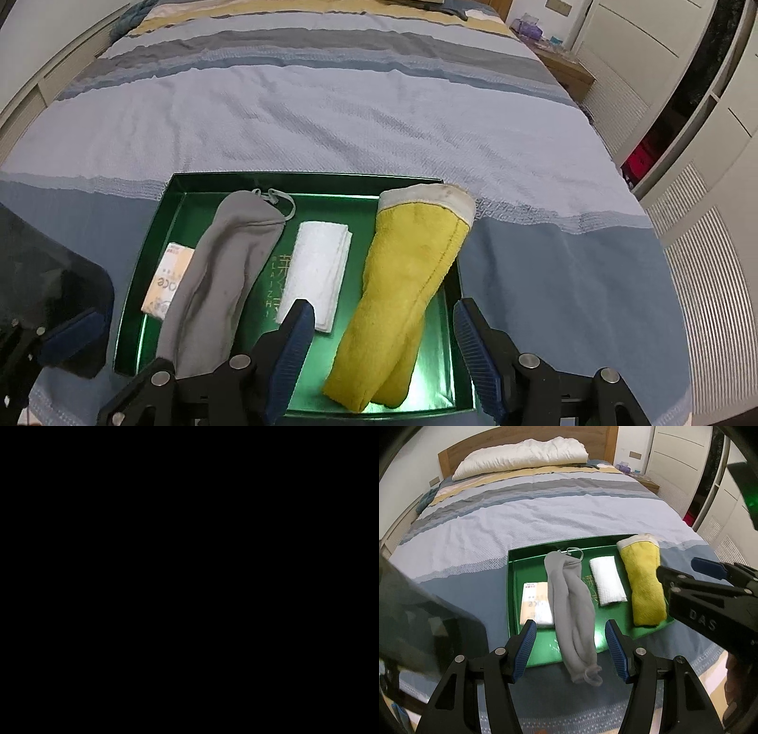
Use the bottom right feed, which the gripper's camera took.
<question>So how far away from us is the long grey cloth pouch at (570, 605) in this picture (inches)?</question>
<answer>~7.9 inches</answer>
<question>So how far away from us is the folded white cloth at (607, 580) in this picture (inches)?</question>
<answer>~9.6 inches</answer>
<question>So how far away from us is the small printed tissue pack at (535, 604) in this picture (inches)?</question>
<answer>~8.4 inches</answer>
<question>Would you mind estimating how wide the folded white cloth at (607, 580) is (inches)?</question>
<answer>~1.8 inches</answer>
